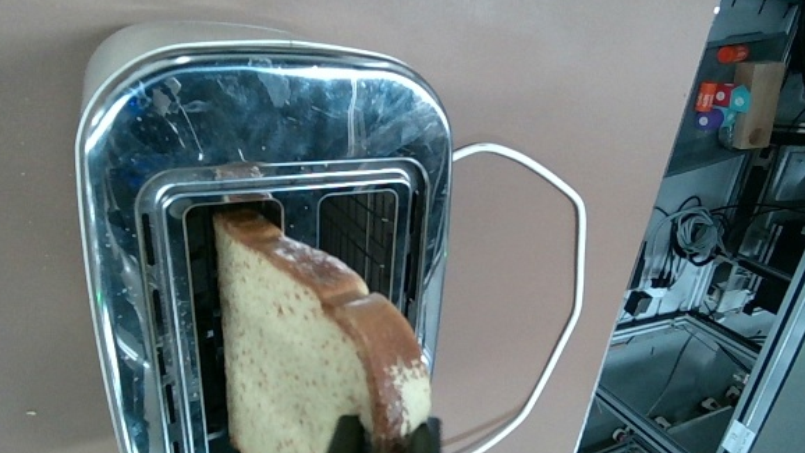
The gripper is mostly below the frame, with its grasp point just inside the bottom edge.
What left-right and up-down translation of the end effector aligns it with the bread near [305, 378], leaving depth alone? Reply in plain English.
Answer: That's 0.029 meters to the left and 0.016 meters up.
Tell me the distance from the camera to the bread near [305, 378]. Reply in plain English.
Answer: 0.180 meters or so.
